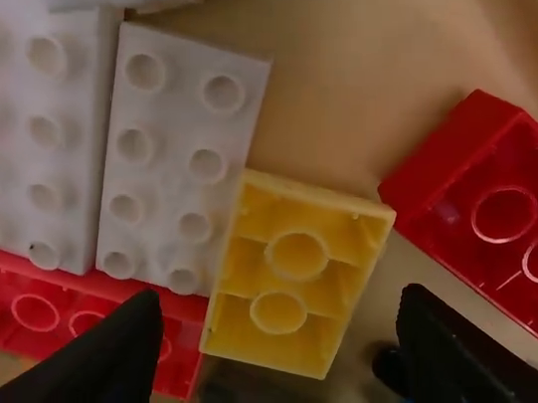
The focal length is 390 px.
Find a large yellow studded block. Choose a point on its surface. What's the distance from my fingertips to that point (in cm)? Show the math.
Where the fingertips would meet: pixel (281, 308), depth: about 9.5 cm
Large yellow studded block: pixel (304, 246), depth: about 8.9 cm
Forward = object depth - fingertip depth = 8.9 - 9.5 = -0.6 cm
Right of the fingertips: about 0.5 cm
Down from the fingertips: about -1.6 cm
Distance = sqrt(forward^2 + right^2 + down^2) = sqrt((-0.6)^2 + 0.5^2 + (-1.6)^2) = 1.8 cm
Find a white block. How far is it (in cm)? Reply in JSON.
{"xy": [187, 97], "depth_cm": 8.2}
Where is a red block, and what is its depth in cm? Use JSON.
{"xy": [30, 308], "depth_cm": 10.6}
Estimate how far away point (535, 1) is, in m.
0.08
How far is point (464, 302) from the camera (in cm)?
11.1
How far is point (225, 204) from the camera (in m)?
0.09
